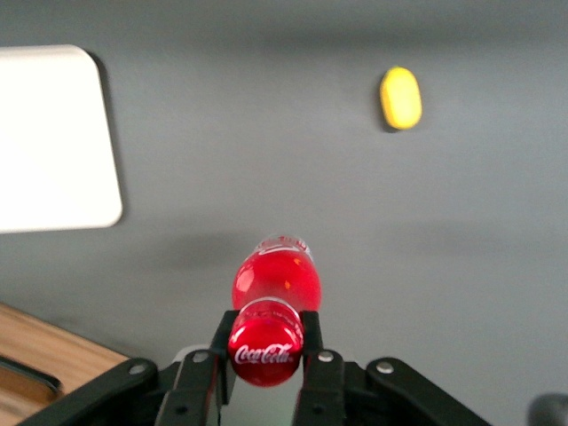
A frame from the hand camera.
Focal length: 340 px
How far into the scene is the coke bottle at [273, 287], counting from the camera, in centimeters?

16.2 cm

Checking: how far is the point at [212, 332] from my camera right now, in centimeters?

59.6 cm

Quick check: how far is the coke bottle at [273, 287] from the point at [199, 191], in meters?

0.402 m

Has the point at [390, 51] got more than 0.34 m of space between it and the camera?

Yes

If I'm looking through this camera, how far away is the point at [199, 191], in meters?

0.535 m

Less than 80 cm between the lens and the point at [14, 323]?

Yes

